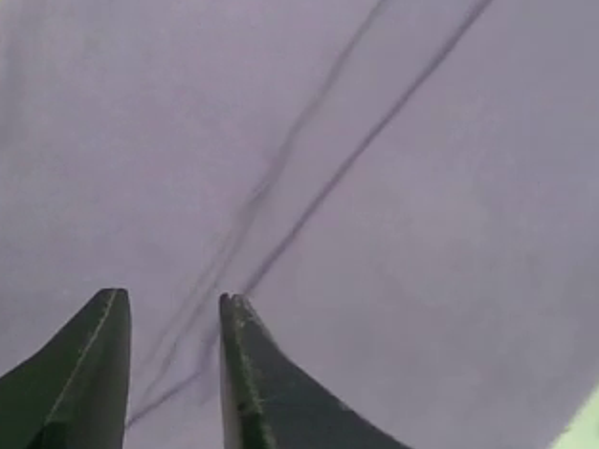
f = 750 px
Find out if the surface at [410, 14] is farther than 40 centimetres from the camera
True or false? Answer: false
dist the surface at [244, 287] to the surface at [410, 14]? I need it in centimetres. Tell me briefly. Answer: Estimated: 10.9 centimetres.
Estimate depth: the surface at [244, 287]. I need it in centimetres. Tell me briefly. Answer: 25.0 centimetres, roughly.
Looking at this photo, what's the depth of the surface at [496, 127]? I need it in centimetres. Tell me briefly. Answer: 26.6 centimetres or so.
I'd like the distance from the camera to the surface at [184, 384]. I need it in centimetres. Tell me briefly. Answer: 24.8 centimetres or so.
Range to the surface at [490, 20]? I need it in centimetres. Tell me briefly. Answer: It's roughly 26.3 centimetres from the lens.
